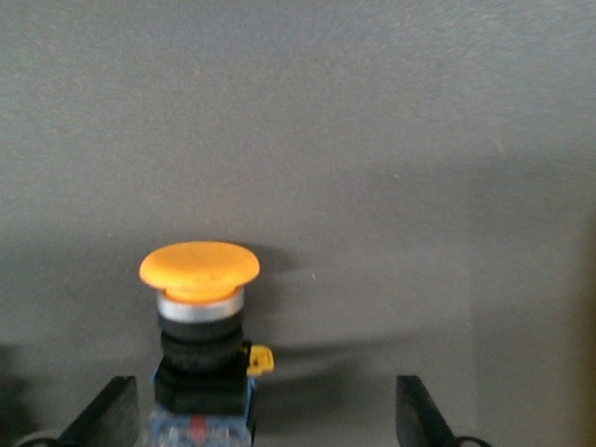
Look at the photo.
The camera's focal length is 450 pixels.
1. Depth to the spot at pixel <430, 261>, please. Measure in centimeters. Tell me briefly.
Looks like 16.9 cm.
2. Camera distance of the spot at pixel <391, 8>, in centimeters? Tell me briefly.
Looks like 15.3 cm.
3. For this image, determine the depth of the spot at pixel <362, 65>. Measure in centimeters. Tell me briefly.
Estimated at 15.6 cm.
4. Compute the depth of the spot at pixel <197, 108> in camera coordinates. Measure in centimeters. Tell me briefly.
Somewhere near 15.7 cm.
